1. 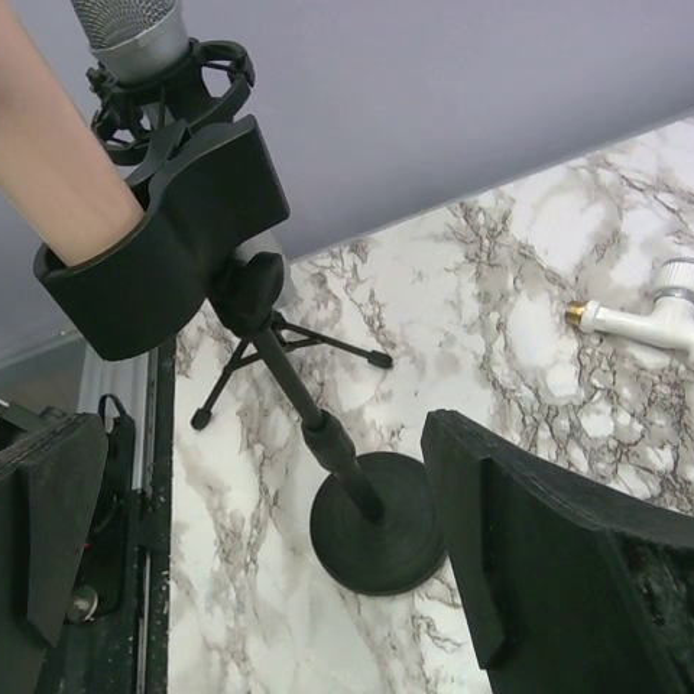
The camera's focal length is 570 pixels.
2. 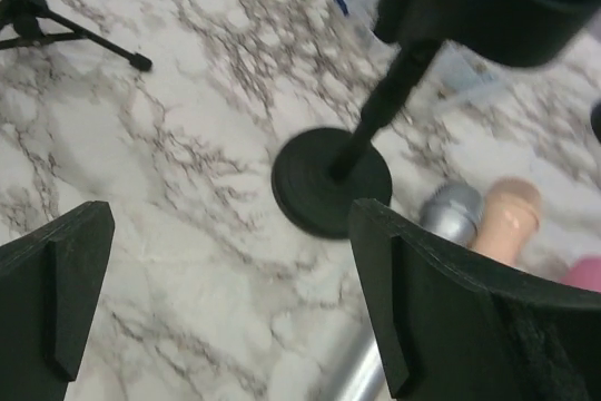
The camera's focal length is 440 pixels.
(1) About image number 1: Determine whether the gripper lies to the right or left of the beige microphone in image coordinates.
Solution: right
